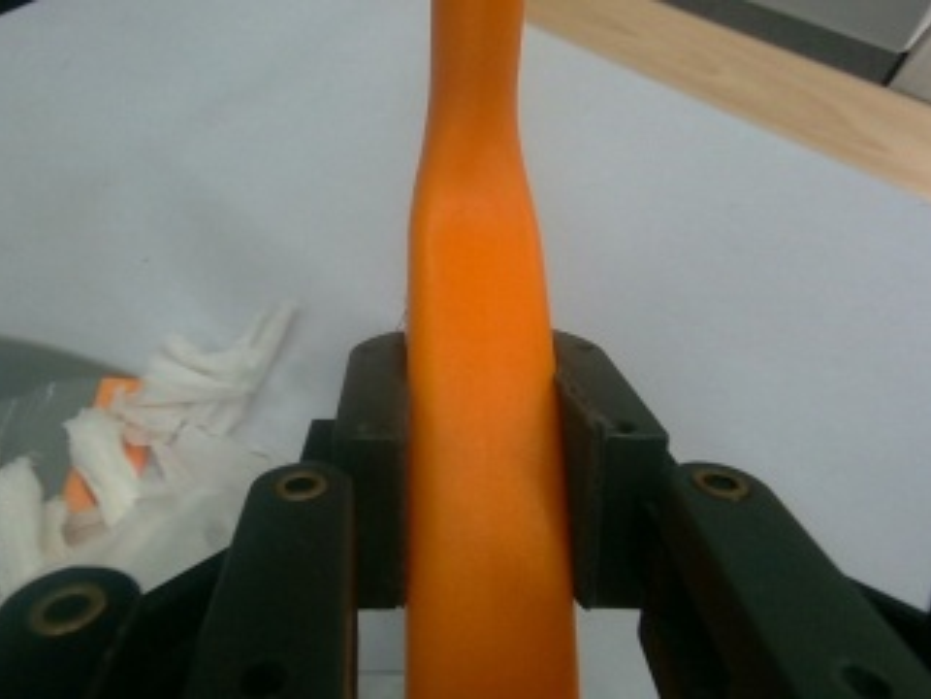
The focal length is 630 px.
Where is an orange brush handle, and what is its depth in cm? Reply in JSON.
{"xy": [490, 613], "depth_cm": 7.7}
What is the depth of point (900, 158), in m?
0.28
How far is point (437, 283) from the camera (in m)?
0.10
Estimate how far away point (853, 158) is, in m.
0.28
